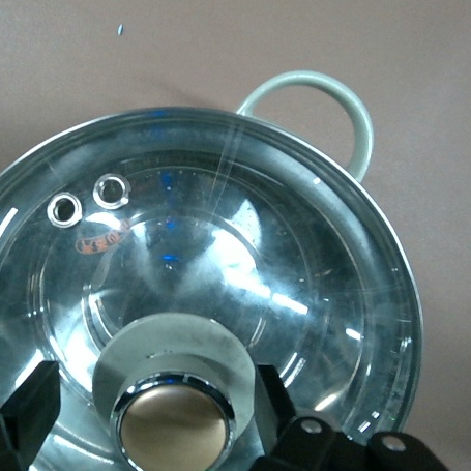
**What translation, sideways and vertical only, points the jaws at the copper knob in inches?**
Right: 0.3 in, down: 0.0 in.

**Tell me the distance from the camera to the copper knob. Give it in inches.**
5.4 in.

